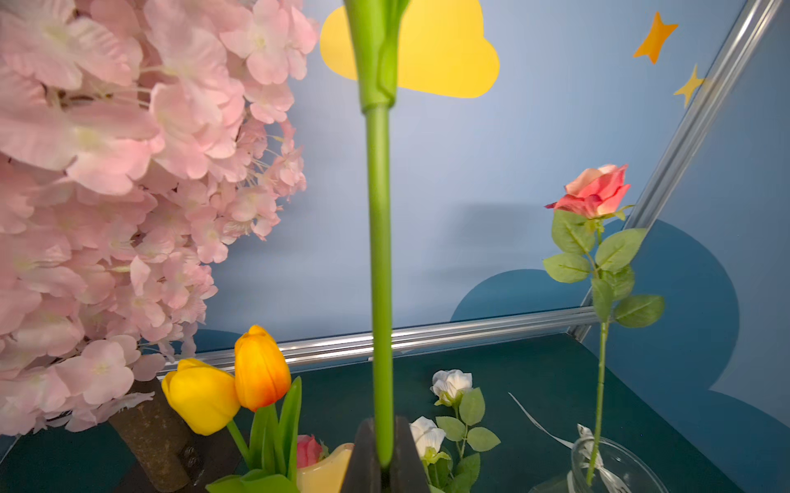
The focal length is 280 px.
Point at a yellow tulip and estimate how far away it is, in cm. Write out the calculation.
Location: (198, 387)
Opposite edges: (177, 367), (230, 420)
Size in pixels = √((230 − 177)² + (420 − 367)²) = 75 px
Physical size ≈ 4.3 cm
Depth = focal length × physical size / size in pixels = 280 × 4.3 / 75 = 16.1 cm
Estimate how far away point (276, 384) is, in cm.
16.8
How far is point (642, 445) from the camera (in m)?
0.51
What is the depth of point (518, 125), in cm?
44.8
